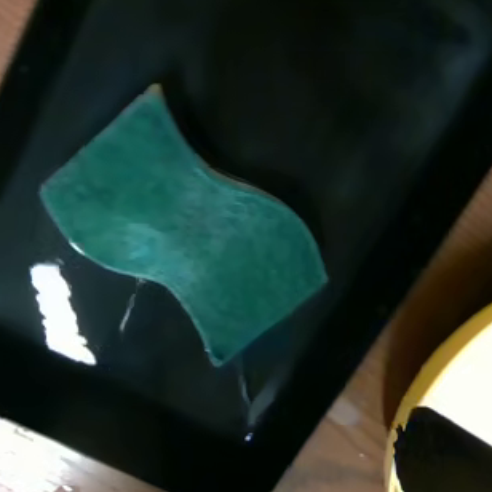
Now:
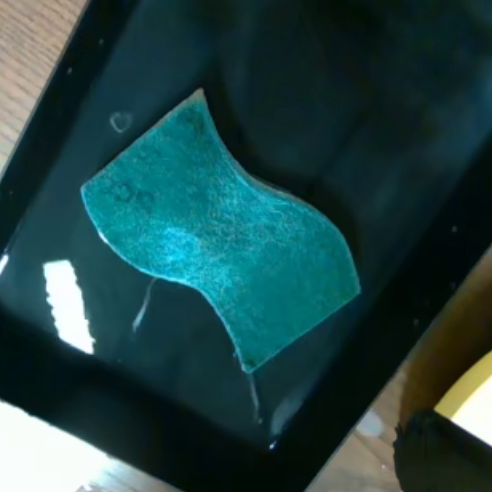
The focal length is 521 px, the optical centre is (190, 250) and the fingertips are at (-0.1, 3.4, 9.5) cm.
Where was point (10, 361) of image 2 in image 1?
out of view
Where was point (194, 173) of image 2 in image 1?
[153, 168]
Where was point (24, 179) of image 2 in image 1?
out of view
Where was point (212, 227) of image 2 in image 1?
[174, 222]
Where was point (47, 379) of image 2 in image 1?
[26, 382]
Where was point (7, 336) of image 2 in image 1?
out of view
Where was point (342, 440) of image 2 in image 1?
[315, 427]
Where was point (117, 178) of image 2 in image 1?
[76, 176]
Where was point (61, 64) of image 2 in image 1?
[13, 61]
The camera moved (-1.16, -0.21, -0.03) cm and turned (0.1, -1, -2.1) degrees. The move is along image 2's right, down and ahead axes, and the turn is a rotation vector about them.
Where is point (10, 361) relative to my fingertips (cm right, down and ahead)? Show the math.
Match in image 1: out of view, so can't triangulate
Estimated depth ≈ 24.4 cm
Right of the camera = (x − centre x) × depth / focal length = (10 − 190) × 24.4 / 521 = -8.4 cm
Down from the camera = (y − centre y) × depth / focal length = (361 − 250) × 24.4 / 521 = 5.2 cm
Offset = (right, down, depth) − fingertips = (-8.4, 5.2, 24.4) − (-0.1, 3.4, 9.5) = (-8.3, 1.8, 14.9) cm
Is that point where the fingertips would close? no
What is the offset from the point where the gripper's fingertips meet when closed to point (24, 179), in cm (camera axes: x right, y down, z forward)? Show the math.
Match in image 1: out of view, so can't triangulate
Estimated depth ≈ 23.4 cm
Right of the camera = (x − centre x) × depth / focal length = (24 − 190) × 23.4 / 521 = -7.5 cm
Down from the camera = (y − centre y) × depth / focal length = (179 − 250) × 23.4 / 521 = -3.2 cm
Offset = (right, down, depth) − fingertips = (-7.5, -3.2, 23.4) − (-0.1, 3.4, 9.5) = (-7.4, -6.6, 13.9) cm
Is that point where the fingertips would close? no
